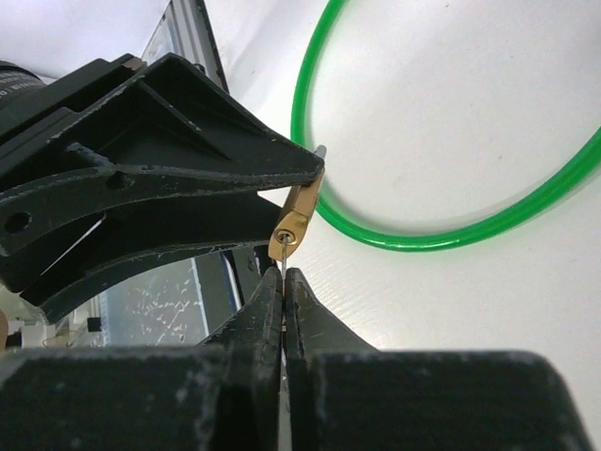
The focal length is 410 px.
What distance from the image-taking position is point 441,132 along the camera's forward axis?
0.297 metres

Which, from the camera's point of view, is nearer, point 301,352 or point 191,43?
point 301,352

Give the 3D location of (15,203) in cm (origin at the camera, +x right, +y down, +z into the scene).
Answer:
(-8.3, -0.6, 11.4)

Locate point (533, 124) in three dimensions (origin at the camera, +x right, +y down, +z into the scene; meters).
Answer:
(0.143, -0.062, 0.252)

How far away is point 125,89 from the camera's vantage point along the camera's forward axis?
0.148 meters

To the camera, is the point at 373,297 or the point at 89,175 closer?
the point at 89,175

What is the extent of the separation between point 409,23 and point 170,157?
0.850ft

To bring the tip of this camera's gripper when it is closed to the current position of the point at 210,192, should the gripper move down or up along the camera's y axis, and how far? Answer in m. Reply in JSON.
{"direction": "up", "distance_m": 0.031}

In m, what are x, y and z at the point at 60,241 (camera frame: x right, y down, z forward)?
(-0.098, 0.006, 0.161)

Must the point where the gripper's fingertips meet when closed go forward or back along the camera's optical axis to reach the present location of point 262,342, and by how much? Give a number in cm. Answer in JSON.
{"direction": "back", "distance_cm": 6.9}

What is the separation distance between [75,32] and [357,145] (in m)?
0.606

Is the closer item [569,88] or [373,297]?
[569,88]

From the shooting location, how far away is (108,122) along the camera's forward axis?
14.7 centimetres

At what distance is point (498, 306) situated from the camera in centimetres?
25.7

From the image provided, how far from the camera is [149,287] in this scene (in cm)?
63.1

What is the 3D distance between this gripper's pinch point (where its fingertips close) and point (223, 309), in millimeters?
340

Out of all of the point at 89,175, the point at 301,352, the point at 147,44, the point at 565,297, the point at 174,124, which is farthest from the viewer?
the point at 147,44

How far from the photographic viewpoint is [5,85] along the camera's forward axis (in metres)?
0.155

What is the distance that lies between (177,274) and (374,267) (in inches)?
13.04

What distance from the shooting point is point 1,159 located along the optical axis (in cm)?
11.9

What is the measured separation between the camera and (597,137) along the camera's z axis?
220 mm

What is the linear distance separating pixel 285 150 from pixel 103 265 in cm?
9.0

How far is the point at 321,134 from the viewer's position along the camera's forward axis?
387 mm

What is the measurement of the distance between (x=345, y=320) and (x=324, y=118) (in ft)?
0.616

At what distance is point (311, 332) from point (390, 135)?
0.889ft

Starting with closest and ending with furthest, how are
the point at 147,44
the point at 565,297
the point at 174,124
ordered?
the point at 174,124 < the point at 565,297 < the point at 147,44

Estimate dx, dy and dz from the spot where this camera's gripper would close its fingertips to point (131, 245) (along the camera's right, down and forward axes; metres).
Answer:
(-0.067, -0.009, 0.024)
